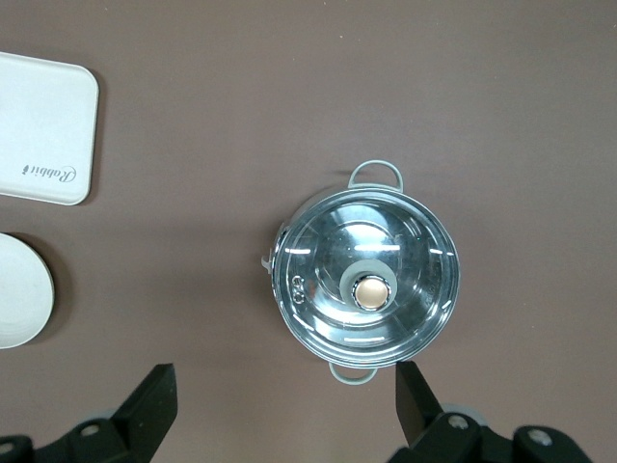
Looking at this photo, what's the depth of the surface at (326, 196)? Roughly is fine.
About 47 centimeters
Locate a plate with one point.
(17, 302)
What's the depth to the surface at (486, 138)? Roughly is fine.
About 58 centimeters
